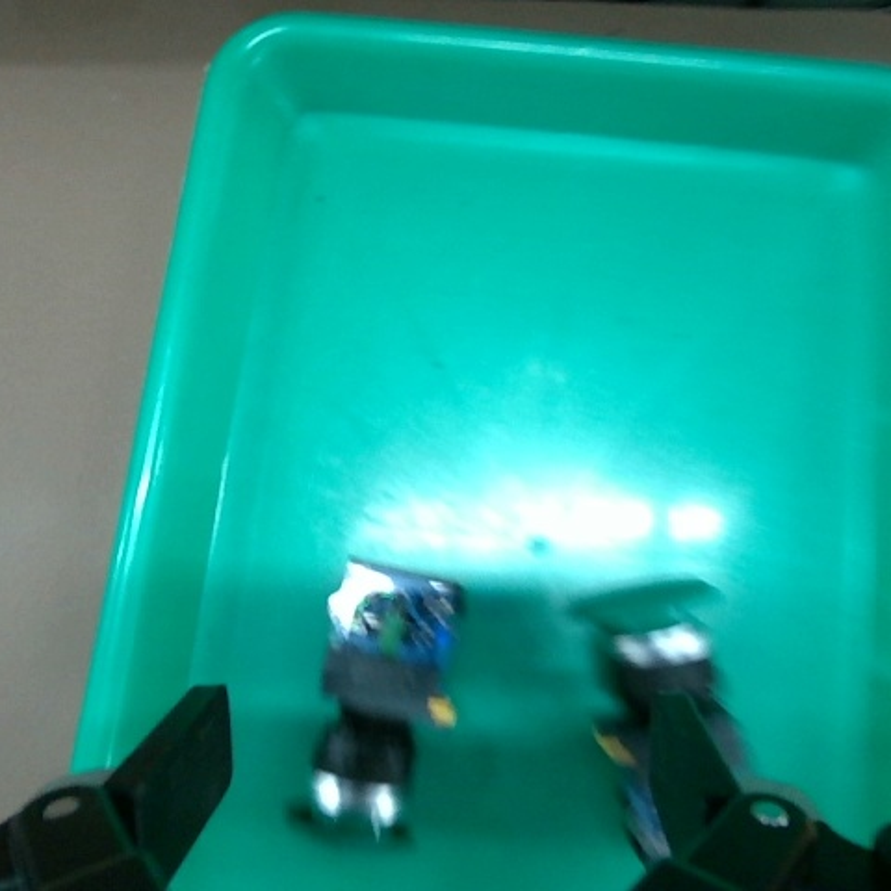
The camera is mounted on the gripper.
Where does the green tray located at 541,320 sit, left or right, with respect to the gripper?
right
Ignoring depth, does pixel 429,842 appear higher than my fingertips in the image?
no
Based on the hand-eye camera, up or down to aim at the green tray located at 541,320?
up
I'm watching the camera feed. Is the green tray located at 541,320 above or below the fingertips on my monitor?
above
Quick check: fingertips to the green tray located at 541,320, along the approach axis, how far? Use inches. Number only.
3.8
